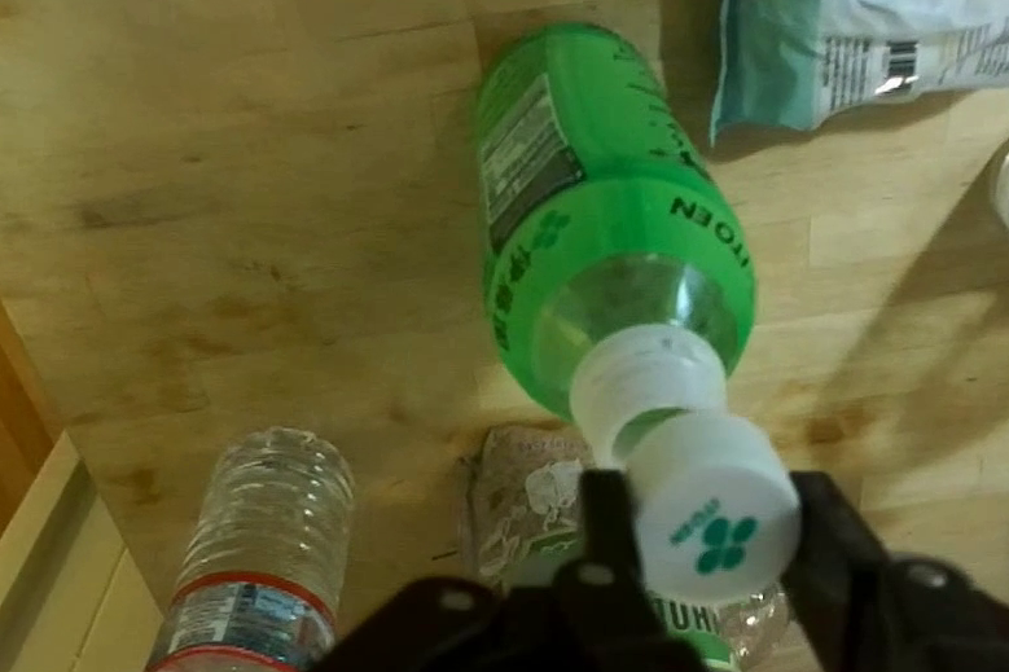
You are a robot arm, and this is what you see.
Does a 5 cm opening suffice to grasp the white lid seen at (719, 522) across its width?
Yes.

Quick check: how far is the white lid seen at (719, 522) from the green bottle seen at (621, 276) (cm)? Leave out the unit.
6.7

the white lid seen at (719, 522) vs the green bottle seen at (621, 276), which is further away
green bottle

